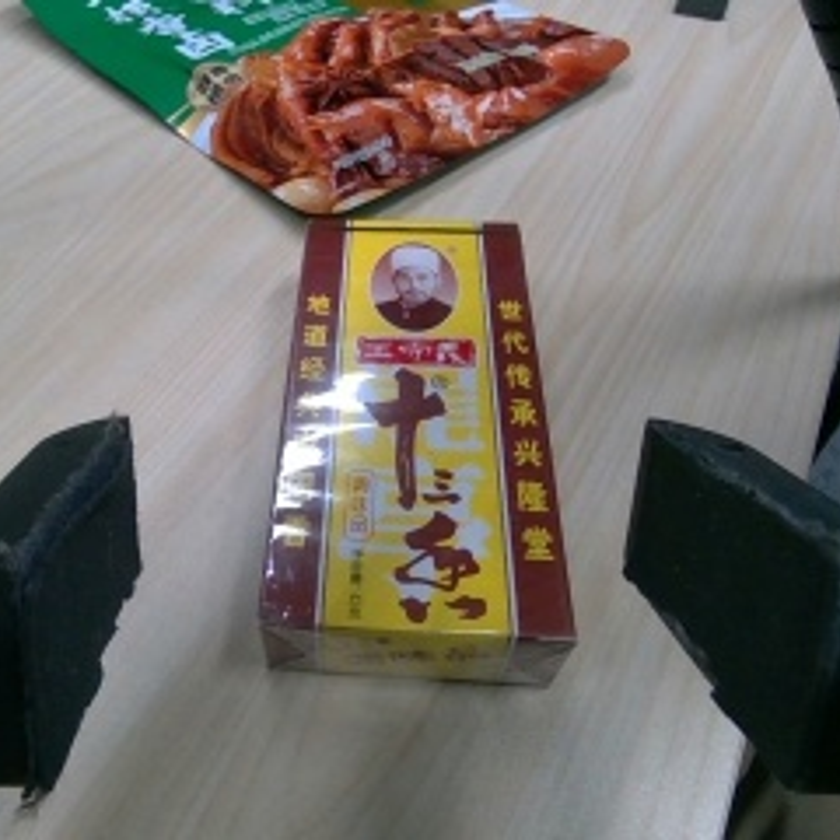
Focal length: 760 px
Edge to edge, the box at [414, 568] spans 5.7 centimetres.
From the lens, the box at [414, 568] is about 14.5 centimetres away.
